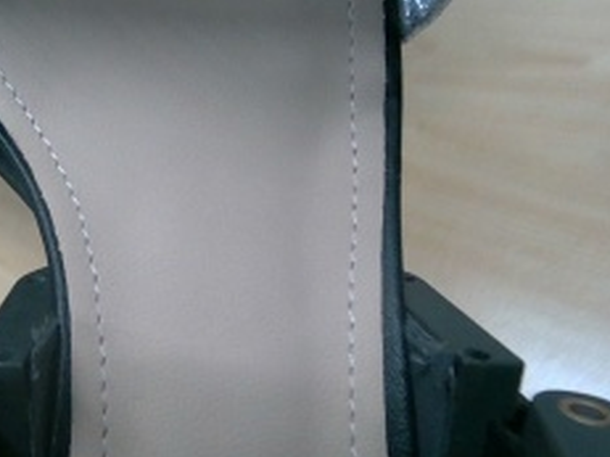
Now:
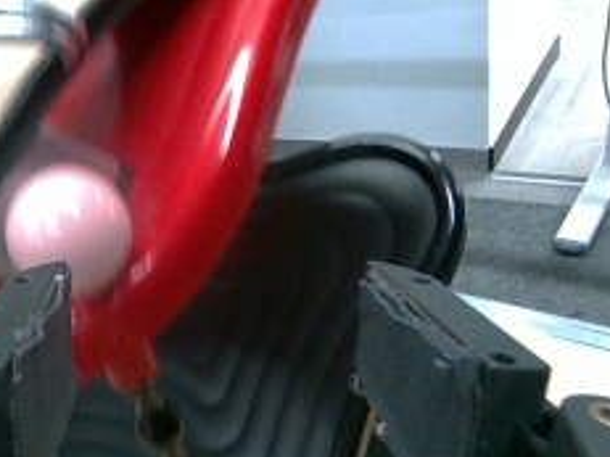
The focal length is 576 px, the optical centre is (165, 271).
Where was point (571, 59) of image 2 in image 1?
out of view
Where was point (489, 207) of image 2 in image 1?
out of view
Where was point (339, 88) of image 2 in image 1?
out of view
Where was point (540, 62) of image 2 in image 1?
out of view
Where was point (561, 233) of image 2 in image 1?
out of view
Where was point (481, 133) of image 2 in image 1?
out of view
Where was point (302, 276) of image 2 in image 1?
out of view
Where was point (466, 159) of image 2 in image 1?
out of view
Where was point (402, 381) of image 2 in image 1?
on the gripper
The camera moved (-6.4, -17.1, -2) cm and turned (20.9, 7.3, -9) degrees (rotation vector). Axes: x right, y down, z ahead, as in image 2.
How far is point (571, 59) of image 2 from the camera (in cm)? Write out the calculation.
In image 1: out of view, so can't triangulate
Depth by eye ≈ 195.5 cm
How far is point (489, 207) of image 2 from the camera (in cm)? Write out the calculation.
In image 1: out of view, so can't triangulate
Depth by eye ≈ 154.4 cm
